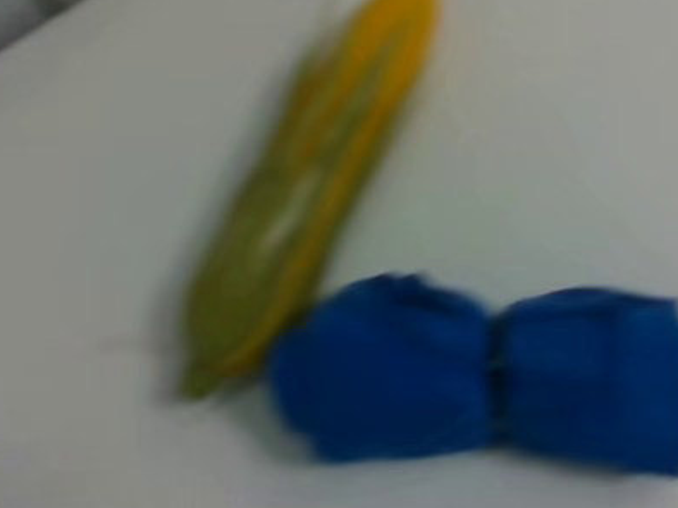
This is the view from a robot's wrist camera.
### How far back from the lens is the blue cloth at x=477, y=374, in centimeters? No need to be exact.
Approx. 38 cm

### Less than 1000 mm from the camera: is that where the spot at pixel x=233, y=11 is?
Yep

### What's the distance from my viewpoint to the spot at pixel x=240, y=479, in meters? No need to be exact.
Approx. 0.44 m

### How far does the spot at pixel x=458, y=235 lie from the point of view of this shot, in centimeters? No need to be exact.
Approx. 46 cm

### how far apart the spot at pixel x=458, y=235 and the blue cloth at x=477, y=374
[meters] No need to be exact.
Approx. 0.09 m

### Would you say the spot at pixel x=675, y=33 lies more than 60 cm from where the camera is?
Nope

